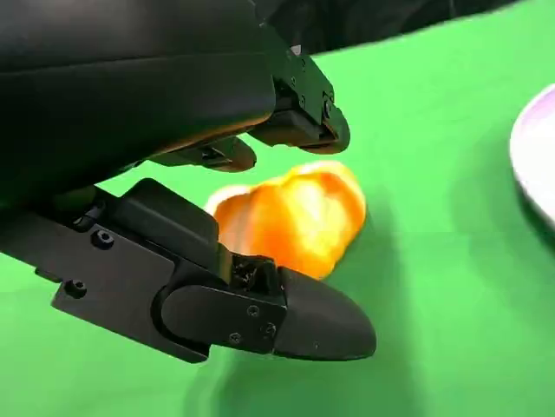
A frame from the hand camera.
| proximity winner pixel (430, 393) vs pixel (266, 304) | pixel (266, 304) |
| pixel (209, 76)/pixel (316, 248) farther from lens | pixel (316, 248) |
| pixel (104, 402) camera range | 18.1 centimetres |
| pixel (520, 265) depth (from camera) | 16.7 centimetres |
| pixel (488, 56) range from camera | 31.9 centimetres |
| pixel (209, 76) ↔ pixel (104, 402) distance | 19.0 centimetres |
| pixel (266, 304) to pixel (488, 56) dist | 34.8 centimetres |
